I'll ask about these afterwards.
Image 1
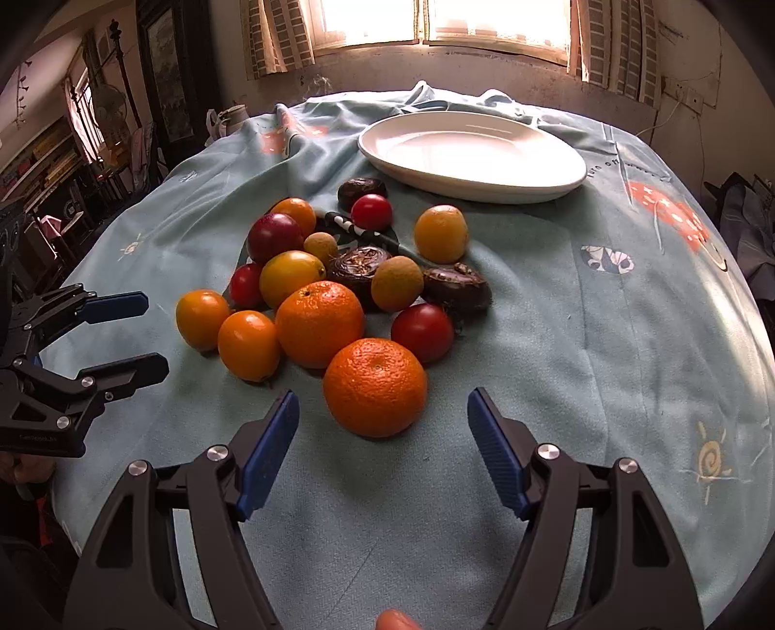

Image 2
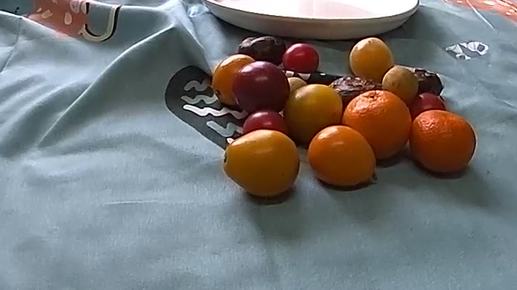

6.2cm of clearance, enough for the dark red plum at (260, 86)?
Yep
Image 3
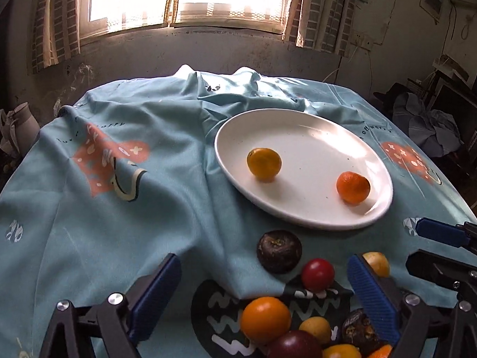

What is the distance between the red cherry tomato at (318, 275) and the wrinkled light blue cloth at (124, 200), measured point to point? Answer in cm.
21.6cm
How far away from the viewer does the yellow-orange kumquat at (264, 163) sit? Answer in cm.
24.2cm
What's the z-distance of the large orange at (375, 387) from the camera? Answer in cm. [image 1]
11.4cm
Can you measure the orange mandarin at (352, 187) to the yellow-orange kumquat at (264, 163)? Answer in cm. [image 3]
11.0cm
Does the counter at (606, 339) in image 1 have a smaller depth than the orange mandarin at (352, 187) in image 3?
Yep
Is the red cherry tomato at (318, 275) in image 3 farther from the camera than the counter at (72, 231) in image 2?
Nope
